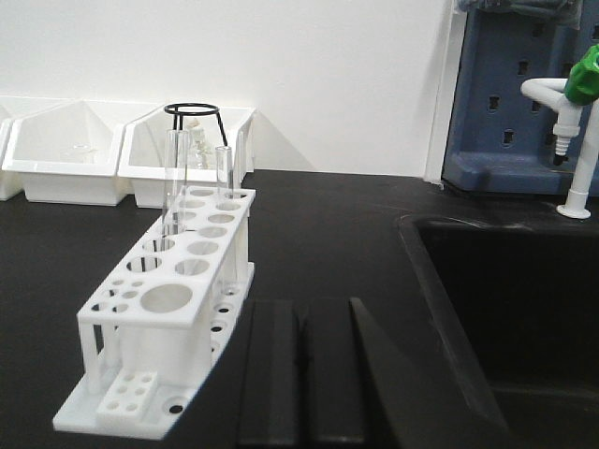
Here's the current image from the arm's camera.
<question>Report the depth value at the spot at (565,137). Roughly is fine. Answer in a sentence.</question>
<answer>The depth is 51 cm.</answer>
<question>If you measured straight from the rack seen at (173,298) to the white tap seen at (567,118) with a ruler, what would you get? Roughly is fine. Tell me briefly.</question>
<answer>Around 44 cm.</answer>
<question>how far is the sunken black sink seen at (505,309) from the spot at (198,246) in real life
Roughly is fine. Tell me briefly.</question>
<answer>Roughly 52 cm.</answer>
